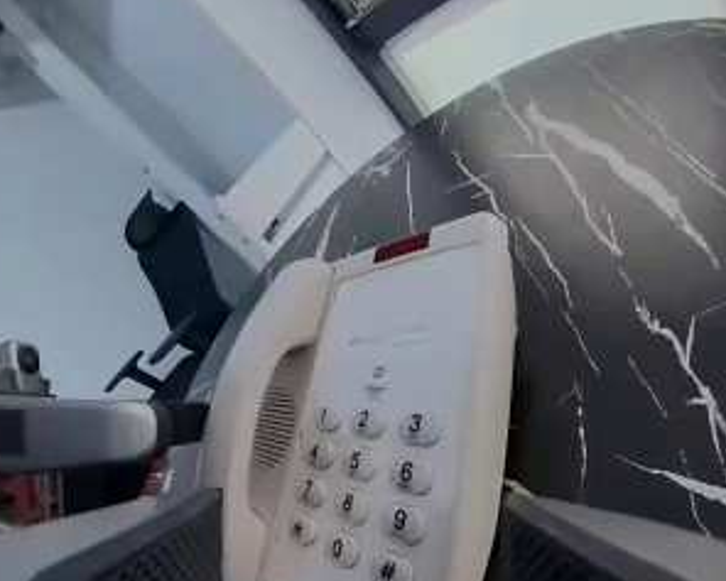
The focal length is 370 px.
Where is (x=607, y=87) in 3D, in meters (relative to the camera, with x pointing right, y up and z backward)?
(0.236, 0.202, -0.304)

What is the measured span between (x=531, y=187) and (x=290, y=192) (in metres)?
0.56

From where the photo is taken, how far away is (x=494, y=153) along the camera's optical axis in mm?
358

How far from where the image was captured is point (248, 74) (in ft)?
2.84

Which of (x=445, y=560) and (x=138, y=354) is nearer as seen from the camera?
(x=445, y=560)

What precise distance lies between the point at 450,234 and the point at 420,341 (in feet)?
0.18

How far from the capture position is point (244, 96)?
96.1cm

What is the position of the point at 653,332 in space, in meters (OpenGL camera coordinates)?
(0.133, -0.017, -0.144)

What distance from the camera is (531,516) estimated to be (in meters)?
0.07

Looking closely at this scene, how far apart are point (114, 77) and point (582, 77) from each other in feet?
5.26

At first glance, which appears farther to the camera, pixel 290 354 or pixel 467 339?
pixel 290 354

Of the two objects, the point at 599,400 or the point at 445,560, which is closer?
the point at 445,560

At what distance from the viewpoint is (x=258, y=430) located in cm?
20.8

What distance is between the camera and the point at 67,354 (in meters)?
1.37

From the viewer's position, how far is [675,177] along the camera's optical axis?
186 millimetres

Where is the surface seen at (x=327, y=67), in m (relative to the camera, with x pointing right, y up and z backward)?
(-0.092, 0.594, -0.913)

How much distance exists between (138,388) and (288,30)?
1535 mm

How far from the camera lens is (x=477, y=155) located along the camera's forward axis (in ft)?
1.24

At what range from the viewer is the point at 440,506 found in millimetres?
113

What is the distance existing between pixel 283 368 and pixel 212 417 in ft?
0.18

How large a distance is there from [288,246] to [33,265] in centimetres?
146.9

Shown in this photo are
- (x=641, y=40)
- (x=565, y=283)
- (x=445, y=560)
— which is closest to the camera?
(x=445, y=560)

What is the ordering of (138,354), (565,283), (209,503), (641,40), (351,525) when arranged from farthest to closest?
(138,354), (641,40), (565,283), (351,525), (209,503)
